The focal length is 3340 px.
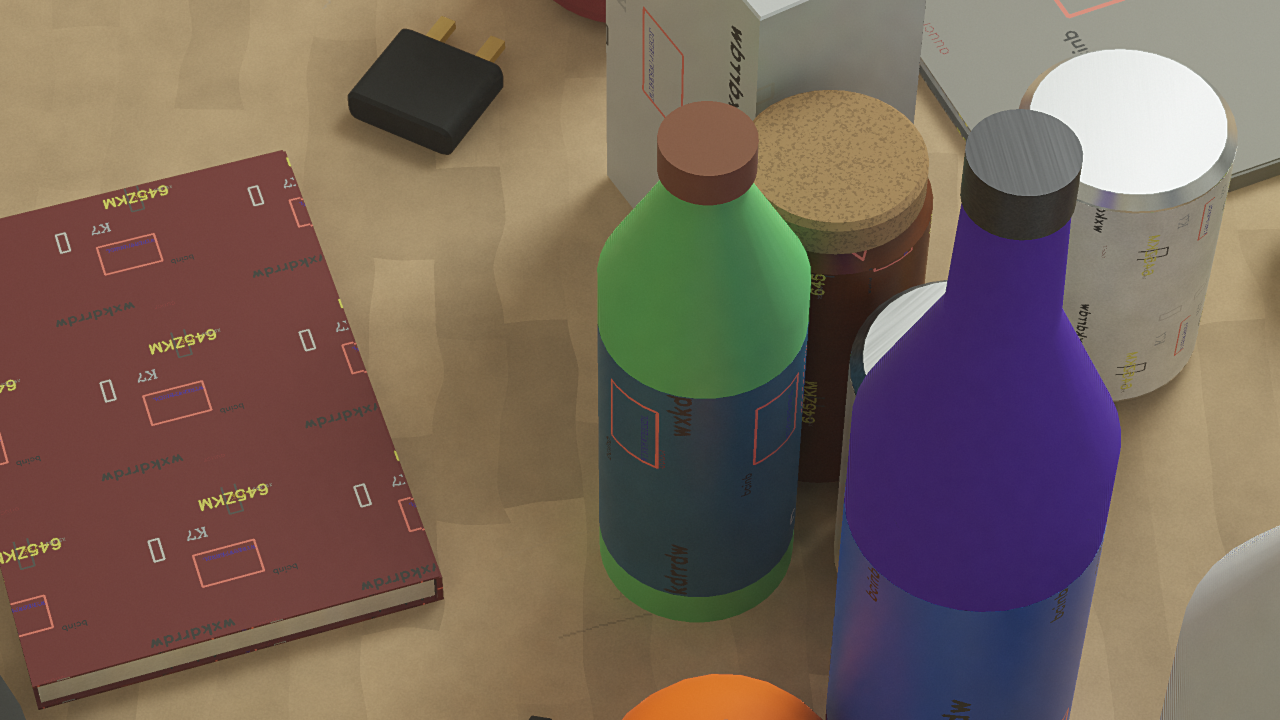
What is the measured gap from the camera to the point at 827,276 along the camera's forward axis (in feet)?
3.496

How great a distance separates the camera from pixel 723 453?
3.444 feet

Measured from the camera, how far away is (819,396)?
1114 mm

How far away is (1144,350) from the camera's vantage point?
3.794ft

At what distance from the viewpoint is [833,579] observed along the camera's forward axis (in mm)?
1133

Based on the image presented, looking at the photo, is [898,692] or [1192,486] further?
[1192,486]

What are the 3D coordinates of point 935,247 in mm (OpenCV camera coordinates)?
(109, -41, 1227)

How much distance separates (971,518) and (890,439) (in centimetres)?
3.1

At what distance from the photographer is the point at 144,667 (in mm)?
1104

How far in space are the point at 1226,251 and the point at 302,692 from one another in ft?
1.246

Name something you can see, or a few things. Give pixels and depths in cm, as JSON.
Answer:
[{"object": "can", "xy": [1140, 207], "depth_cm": 109.7}, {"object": "bottle", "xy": [979, 465], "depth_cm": 90.6}]

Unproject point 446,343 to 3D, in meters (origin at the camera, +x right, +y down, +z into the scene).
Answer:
(-0.069, -0.006, 1.197)

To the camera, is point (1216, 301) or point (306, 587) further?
point (1216, 301)

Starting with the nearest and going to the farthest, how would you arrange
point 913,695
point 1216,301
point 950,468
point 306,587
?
point 950,468, point 913,695, point 306,587, point 1216,301

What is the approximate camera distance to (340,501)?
44.71 inches

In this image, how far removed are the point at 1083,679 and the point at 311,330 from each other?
0.298 metres

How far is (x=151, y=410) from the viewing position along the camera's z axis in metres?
1.160

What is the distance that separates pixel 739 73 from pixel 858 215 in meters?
0.073
